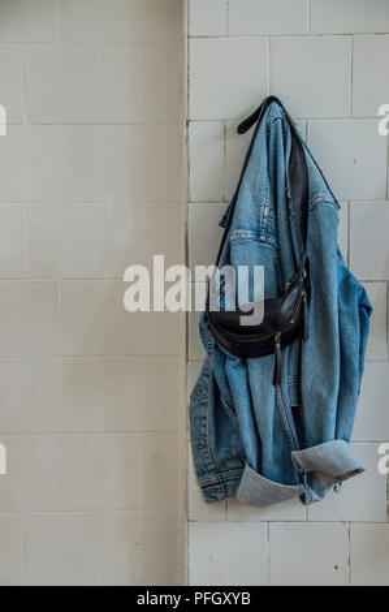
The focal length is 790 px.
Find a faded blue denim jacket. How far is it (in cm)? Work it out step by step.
Position in the image: (315, 371)
Endpoints: (268, 504), (280, 110)
Span in the image = √((280 − 268)² + (504 − 110)²) = 394 px
Physical span ≈ 73.9 cm
Depth = focal length × physical span / span in the image = 790 × 73.9 / 394 = 148.2 cm
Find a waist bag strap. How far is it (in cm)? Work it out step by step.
Position in the image: (293, 173)
Endpoints: (272, 95), (299, 254)
Span in the image = √((299 − 272)² + (254 − 95)²) = 161 px
Physical span ≈ 30.2 cm
Depth = focal length × physical span / span in the image = 790 × 30.2 / 161 = 148.2 cm
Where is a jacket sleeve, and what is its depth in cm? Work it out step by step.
Position in the image: (331, 356)
Endpoints: (318, 496), (331, 199)
Span in the image = √((331 − 318)² + (496 − 199)²) = 297 px
Physical span ≈ 55.3 cm
Depth = focal length × physical span / span in the image = 790 × 55.3 / 297 = 147.1 cm
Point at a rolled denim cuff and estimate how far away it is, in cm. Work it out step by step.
Position in the image: (328, 462)
Endpoints: (294, 462), (361, 464)
Span in the image = √((361 − 294)² + (464 − 462)²) = 67 px
Physical span ≈ 12.2 cm
Depth = focal length × physical span / span in the image = 790 × 12.2 / 67 = 143.9 cm
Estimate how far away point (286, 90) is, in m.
1.550
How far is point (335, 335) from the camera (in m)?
1.452
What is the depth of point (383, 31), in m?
1.544
